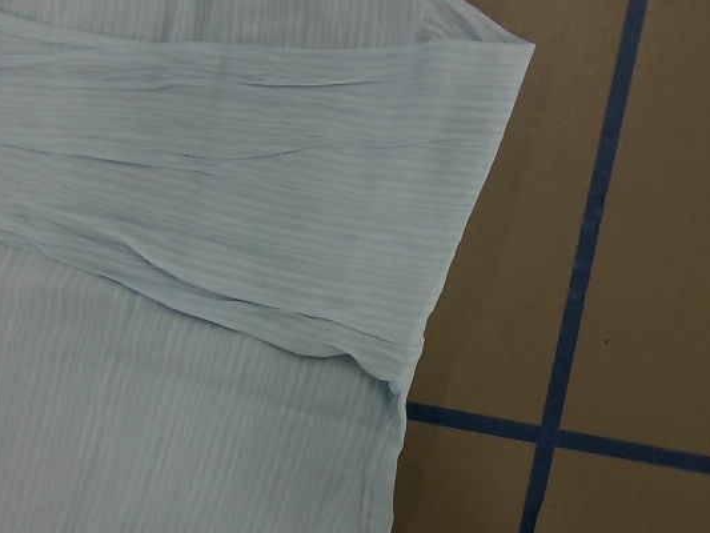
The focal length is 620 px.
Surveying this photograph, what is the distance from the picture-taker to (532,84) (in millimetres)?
326

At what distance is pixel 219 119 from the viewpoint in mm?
329

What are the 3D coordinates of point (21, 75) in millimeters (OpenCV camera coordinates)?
(-176, -101, 331)

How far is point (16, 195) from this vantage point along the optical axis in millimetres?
333

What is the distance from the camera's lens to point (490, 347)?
33.1cm

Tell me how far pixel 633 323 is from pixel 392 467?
0.151 m

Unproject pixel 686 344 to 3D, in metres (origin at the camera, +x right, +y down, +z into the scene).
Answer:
(0.180, 0.042, 0.328)

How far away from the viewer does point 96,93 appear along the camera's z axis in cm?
33.1

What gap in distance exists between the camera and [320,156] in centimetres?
32.8

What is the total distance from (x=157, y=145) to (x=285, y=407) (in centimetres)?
15.5

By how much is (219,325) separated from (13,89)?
0.165m

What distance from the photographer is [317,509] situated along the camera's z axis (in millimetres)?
336

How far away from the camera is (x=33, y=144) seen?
1.090ft

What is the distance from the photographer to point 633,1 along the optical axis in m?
0.324

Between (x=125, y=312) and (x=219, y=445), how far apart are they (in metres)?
0.087

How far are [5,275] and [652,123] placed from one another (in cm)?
35.4

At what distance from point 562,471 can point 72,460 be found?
0.265 meters

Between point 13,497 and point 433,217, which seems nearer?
point 433,217

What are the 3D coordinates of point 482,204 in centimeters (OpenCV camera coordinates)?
(6.9, -3.3, 32.8)
